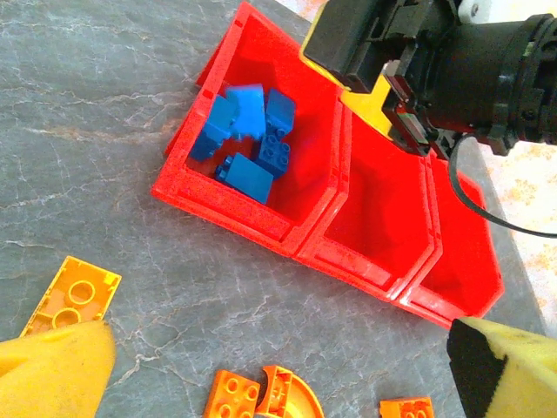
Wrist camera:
Give an estimate of the distance between the spot at pixel (449, 232) and the yellow plate near (74, 297). 41.7 centimetres.
Is the spot at pixel (458, 97) further away from the camera than the spot at pixel (173, 239)? Return a boolean. False
Guess how far the yellow plate near (74, 297) is from the lens. 18.8 centimetres.
